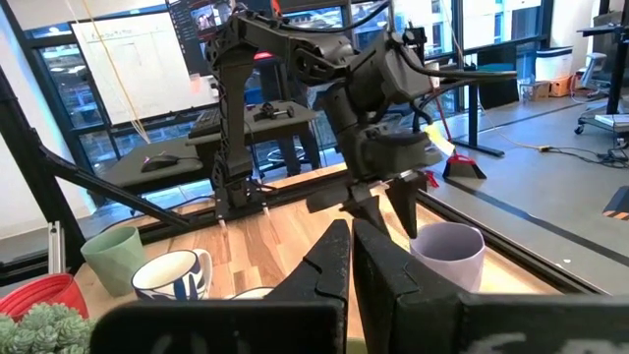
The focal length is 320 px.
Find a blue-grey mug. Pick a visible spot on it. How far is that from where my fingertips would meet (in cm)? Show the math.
Where the fingertips would meet: at (351, 231), depth: about 10.9 cm
Blue-grey mug: at (450, 254), depth: about 42.6 cm
Ahead = object depth - fingertip depth = 42.6 - 10.9 = 31.7 cm
Right of the fingertips: about 16.3 cm
Down from the fingertips: about 8.4 cm
Straight-line distance = sqrt(ahead^2 + right^2 + down^2) = sqrt(31.7^2 + 16.3^2 + 8.4^2) = 36.6 cm
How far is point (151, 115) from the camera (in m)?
3.081
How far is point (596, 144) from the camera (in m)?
2.947
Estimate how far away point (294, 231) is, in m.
0.677
